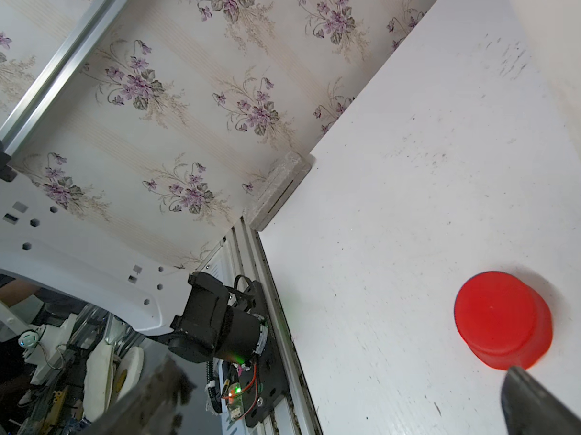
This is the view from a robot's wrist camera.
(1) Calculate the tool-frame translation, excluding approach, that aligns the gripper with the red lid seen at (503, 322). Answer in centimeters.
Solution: Shift 12.8 cm to the right and 10.4 cm down.
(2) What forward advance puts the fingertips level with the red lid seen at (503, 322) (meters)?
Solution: About 0.123 m along the axis.
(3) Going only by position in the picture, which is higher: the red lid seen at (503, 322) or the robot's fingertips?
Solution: In the picture, the red lid seen at (503, 322) appears higher than the robot's fingertips.
